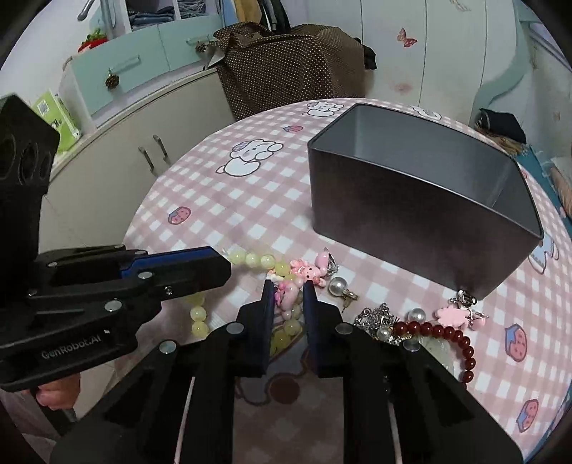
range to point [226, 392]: 1.9 in
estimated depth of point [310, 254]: 5.8 in
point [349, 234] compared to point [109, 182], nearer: Point [349, 234]
